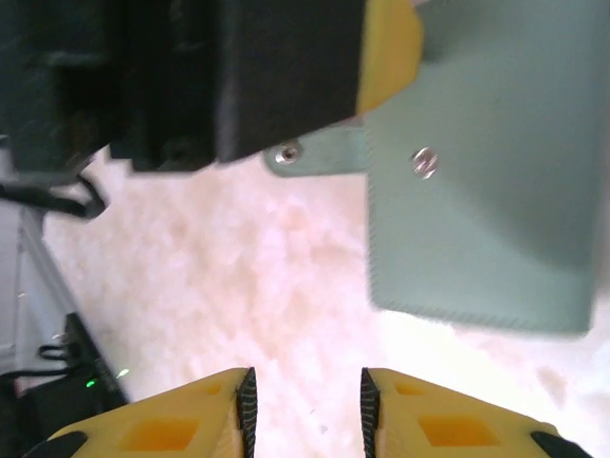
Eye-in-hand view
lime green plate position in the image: lime green plate not visible
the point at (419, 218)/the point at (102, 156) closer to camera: the point at (419, 218)
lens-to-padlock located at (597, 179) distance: not in this picture
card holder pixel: (486, 184)
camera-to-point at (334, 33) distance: 92 millimeters
